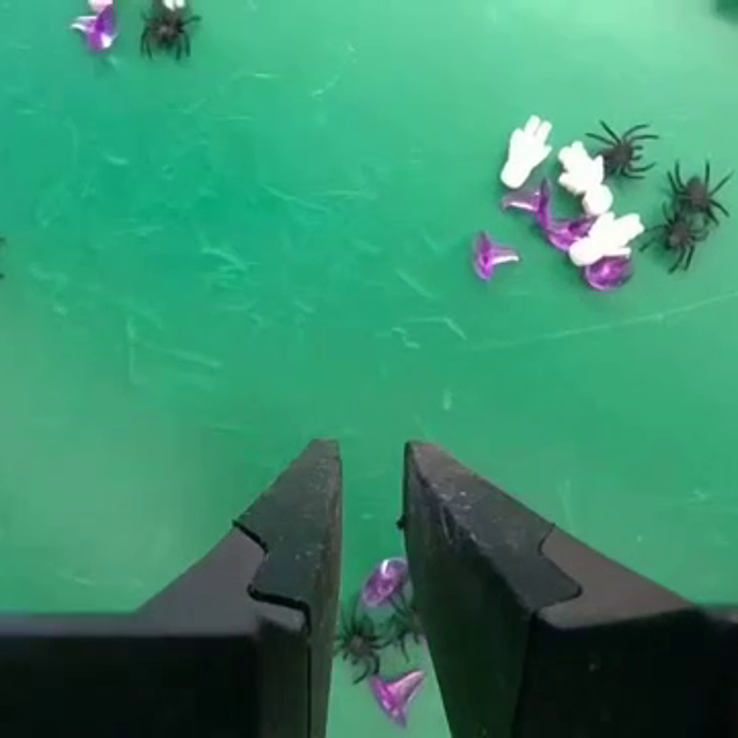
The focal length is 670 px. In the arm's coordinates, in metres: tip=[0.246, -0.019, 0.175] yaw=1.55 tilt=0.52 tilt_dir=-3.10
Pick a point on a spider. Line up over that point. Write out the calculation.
Spider: pixel (624, 144)
Spot straight below the gripper: (356, 474)
Offset right in the image ≈ 0.131 m
Offset up in the image ≈ 0.160 m
Image right, in the arm's axes = (cos(yaw), sin(yaw)) = (cos(1.55), sin(1.55)) = (0.021, 1.000)
Image up, in the arm's axes = (-sin(yaw), cos(yaw)) = (-1.000, 0.021)
Move = offset right · image right + offset up · image up = 0.131 · (0.021, 1.000) + 0.160 · (-1.000, 0.021) = (-0.157, 0.134) m
Target = tip + move = (0.246, -0.019) + (-0.157, 0.134) = (0.089, 0.115) m
Length of the move = √((-0.157)² + 0.134²) = 0.206 m
Lined up before the move (within 0.02 m)? 0.206 ≥ 0.02, so no
